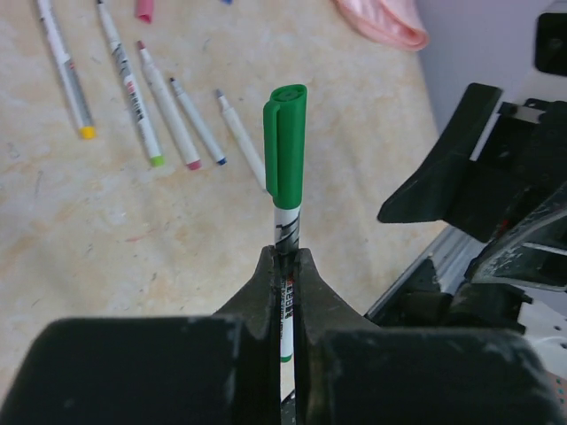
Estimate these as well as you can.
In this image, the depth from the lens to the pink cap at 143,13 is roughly 11.1 in.
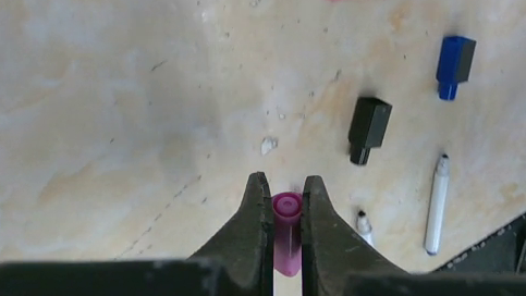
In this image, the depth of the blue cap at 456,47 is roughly 8.4 in.
